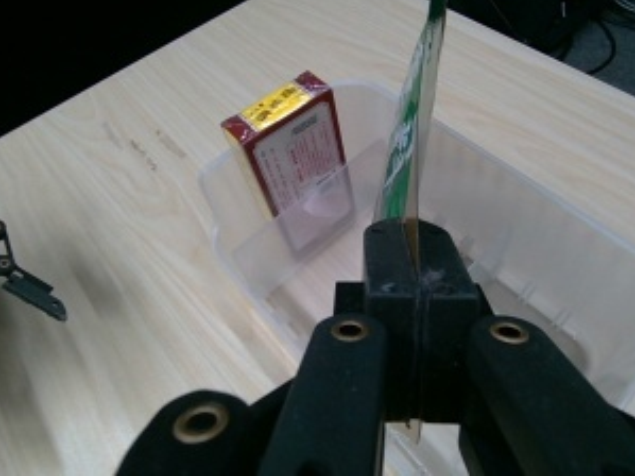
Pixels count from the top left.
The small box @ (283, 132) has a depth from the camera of two hundred forty-four millimetres.
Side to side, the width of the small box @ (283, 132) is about sixty-one millimetres.
